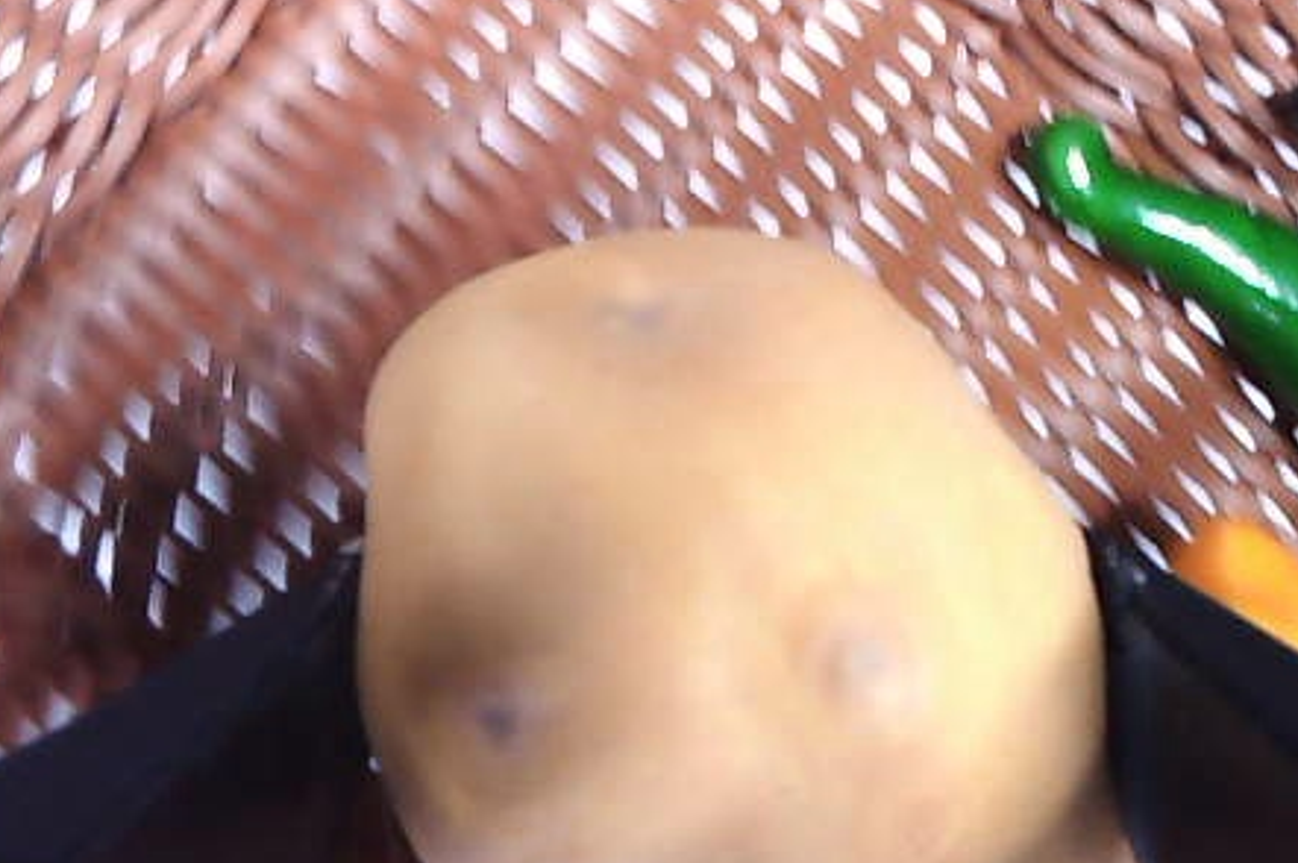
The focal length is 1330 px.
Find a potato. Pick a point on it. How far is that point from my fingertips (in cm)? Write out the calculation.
Where the fingertips would meet: at (732, 582), depth ≈ 13.3 cm
Potato: at (732, 641), depth ≈ 9.3 cm
Ahead = object depth - fingertip depth = 9.3 - 13.3 = -4.0 cm
Right of the fingertips ≈ 0.0 cm
Down from the fingertips ≈ -0.4 cm
Distance = √(ahead² + right² + down²) = √((-4.0)² + 0.0² + (-0.4)²) = 4.0 cm
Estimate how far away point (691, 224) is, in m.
0.194
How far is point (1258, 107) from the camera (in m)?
0.195
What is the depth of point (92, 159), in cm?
19.6
